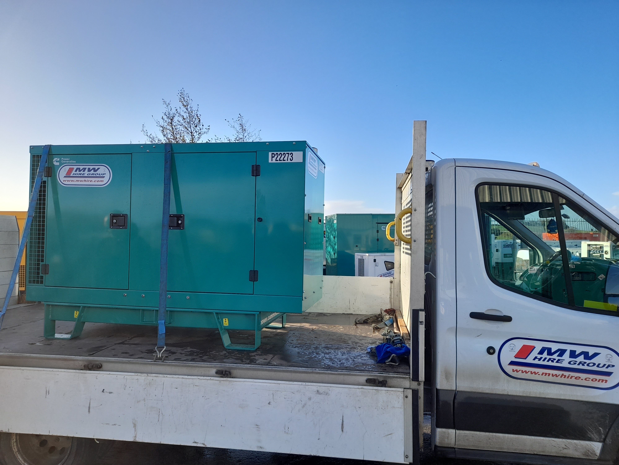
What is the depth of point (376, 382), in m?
2.548
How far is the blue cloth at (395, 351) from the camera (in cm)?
288.7
